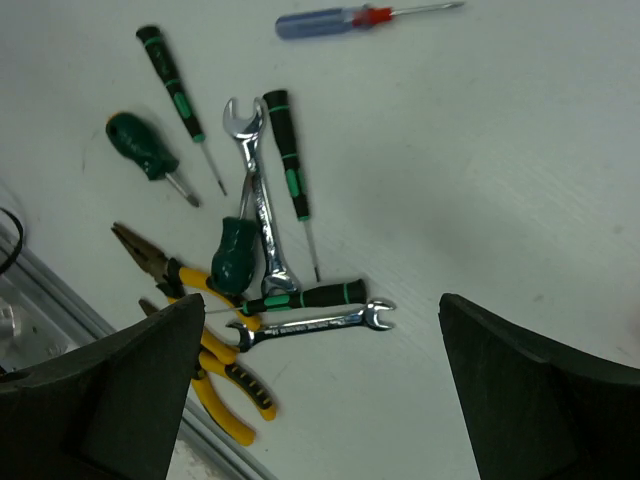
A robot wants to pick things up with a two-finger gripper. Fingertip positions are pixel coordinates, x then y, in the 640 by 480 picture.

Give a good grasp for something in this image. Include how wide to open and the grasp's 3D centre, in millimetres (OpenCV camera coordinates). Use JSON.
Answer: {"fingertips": [[161, 97], [193, 74]], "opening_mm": 36, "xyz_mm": [-122, -129, 322]}

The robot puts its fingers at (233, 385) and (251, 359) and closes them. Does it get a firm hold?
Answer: Yes

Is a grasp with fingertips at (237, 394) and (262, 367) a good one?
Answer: Yes

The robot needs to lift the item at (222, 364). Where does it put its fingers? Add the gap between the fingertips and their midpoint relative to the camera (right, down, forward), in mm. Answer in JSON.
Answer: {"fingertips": [[233, 388], [251, 361]], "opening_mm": 33, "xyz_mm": [-72, 115, 342]}

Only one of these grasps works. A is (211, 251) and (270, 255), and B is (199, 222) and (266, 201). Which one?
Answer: A

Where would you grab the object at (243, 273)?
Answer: [[212, 249], [270, 256]]

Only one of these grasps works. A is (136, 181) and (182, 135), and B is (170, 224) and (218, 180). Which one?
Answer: A

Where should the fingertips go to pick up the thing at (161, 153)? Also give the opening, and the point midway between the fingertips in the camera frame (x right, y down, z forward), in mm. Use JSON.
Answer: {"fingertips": [[138, 174], [170, 127]], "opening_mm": 51, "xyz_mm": [-145, -77, 332]}

